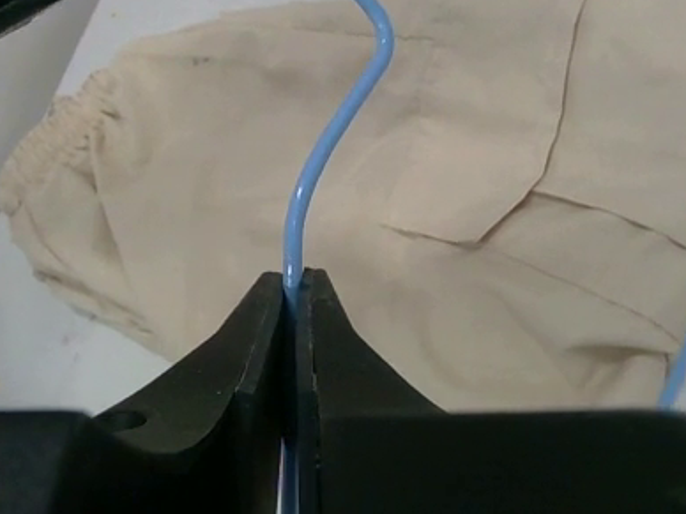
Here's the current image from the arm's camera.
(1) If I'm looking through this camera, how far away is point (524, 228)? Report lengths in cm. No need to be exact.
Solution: 28 cm
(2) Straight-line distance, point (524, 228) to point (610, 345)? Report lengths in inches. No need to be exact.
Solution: 2 in
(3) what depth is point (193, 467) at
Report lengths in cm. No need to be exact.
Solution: 4 cm
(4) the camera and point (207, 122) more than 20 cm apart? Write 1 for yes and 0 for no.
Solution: 1
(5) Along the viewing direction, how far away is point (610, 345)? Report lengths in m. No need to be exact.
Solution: 0.24 m
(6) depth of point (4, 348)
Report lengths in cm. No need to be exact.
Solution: 61 cm
